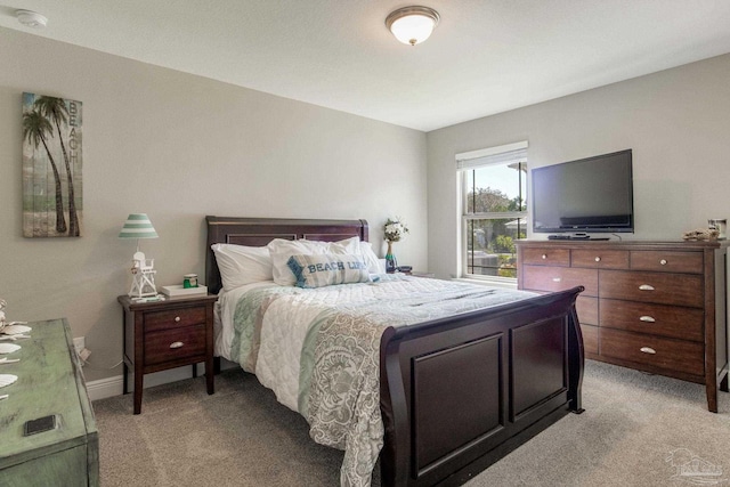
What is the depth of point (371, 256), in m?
3.830
